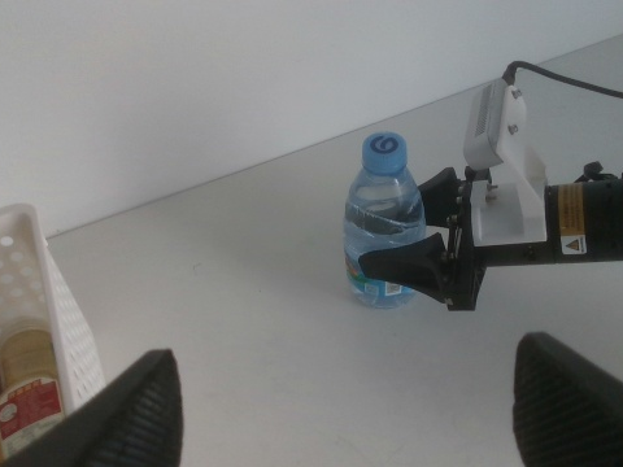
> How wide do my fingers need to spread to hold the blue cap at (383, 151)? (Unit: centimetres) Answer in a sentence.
To fit around the blue cap at (383, 151), the fingers should spread 3.1 cm.
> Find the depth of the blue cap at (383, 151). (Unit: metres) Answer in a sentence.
The estimated depth of the blue cap at (383, 151) from the camera is 0.414 m.
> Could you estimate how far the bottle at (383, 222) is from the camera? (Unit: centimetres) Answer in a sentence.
Along the camera's viewing axis, the bottle at (383, 222) is 43.8 cm out.
